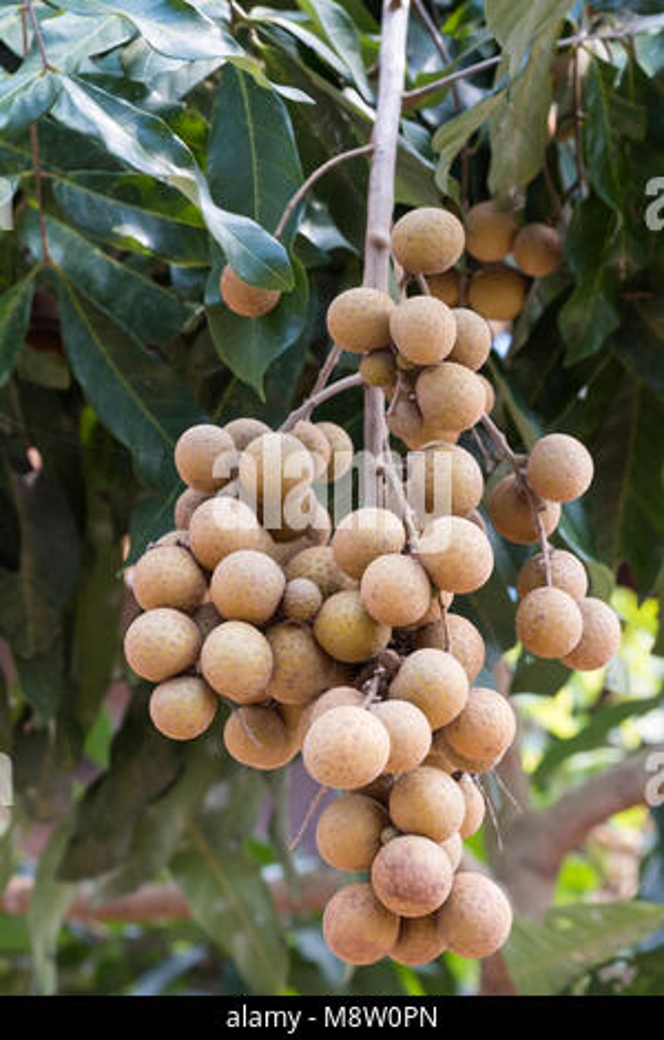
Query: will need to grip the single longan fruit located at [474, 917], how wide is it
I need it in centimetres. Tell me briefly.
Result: 2.5 cm
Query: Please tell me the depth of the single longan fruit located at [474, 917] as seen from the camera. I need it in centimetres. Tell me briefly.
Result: 59.3 cm.
